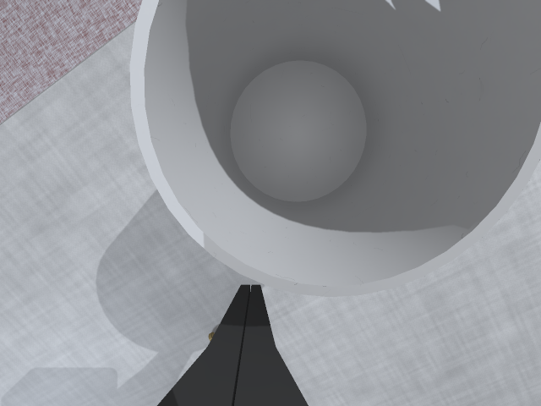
> The mug at (337, 130) is to the right of the end effector, true? (yes/no)
yes
> Is the surface at (90, 348) left or right of the robot hand?
It's left for the surface at (90, 348).
> How much more forward travel do the fingers need to be level with the mug at (337, 130)? A rough figure will do.
That'd be 4cm.
> Please estimate the fingertips' distance from the surface at (96, 390). A rough figure will do.
The gap is 19cm.
> After a 2cm push forward along its pointing axis, is the end effector still shy of the surface at (90, 348)? (yes/no)
yes
> In which direction and by how much should the end effector translate sideways to align with the surface at (66, 293)? A rough figure will do.
From here, 14cm left.
